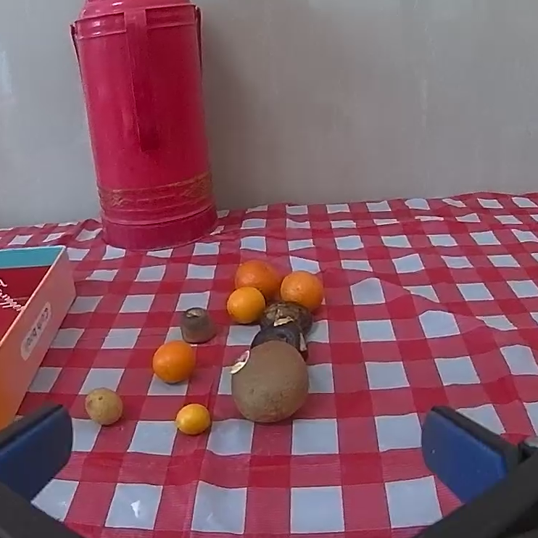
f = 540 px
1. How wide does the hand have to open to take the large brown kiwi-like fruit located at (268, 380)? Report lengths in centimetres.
Probably around 5.3 cm.
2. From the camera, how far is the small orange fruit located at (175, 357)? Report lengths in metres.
Around 0.397 m.
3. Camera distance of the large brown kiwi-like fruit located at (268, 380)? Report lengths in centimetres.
The depth is 34.6 cm.
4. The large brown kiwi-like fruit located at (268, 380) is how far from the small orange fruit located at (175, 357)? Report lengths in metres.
My estimate is 0.084 m.
